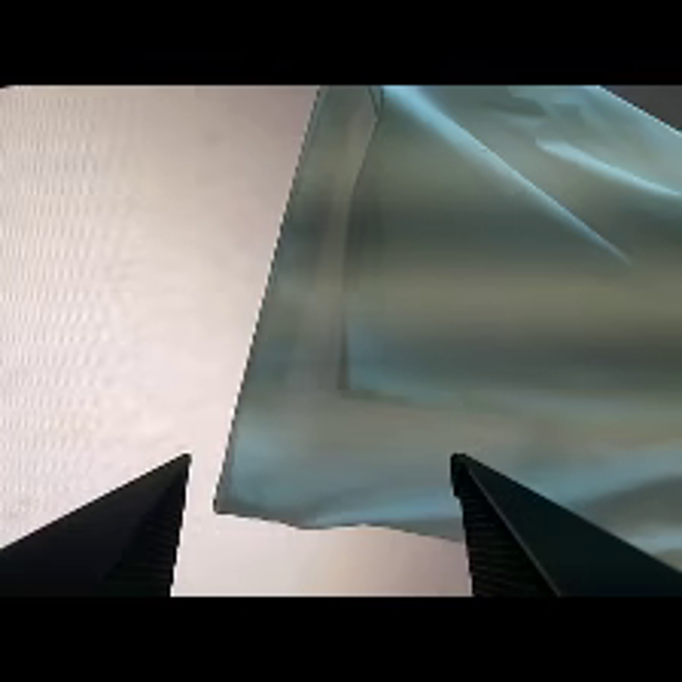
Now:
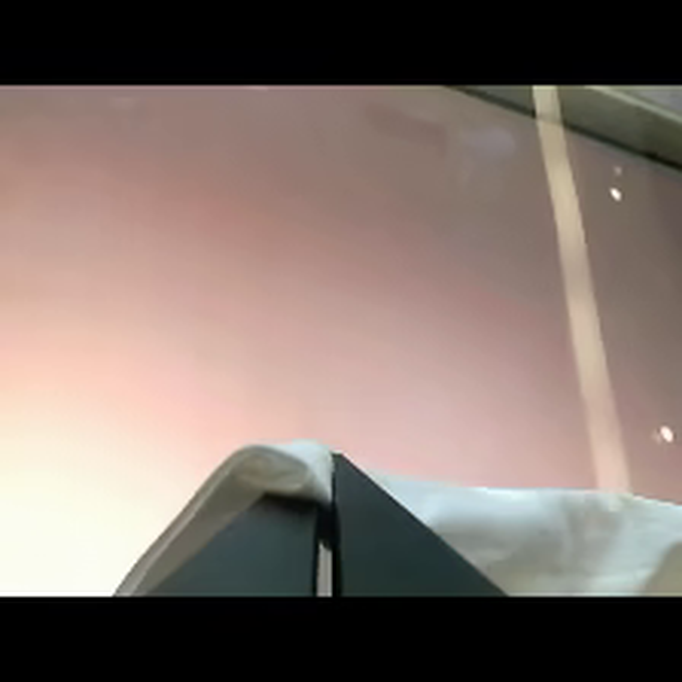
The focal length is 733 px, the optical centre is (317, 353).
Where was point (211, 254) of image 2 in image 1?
out of view
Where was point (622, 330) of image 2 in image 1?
out of view
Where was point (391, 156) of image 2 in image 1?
out of view
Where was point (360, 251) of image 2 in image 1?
out of view
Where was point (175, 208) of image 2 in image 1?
out of view
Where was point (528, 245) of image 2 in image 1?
out of view
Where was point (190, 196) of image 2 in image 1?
out of view
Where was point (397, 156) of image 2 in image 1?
out of view
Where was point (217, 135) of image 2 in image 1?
out of view
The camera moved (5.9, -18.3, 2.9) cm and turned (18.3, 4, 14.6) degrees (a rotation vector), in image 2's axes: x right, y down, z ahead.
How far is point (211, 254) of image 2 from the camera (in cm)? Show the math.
Same point in image 1: out of view, so can't triangulate
Depth by eye ≈ 52.0 cm
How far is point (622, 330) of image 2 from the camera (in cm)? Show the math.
Same point in image 1: out of view, so can't triangulate
Depth by eye ≈ 63.0 cm
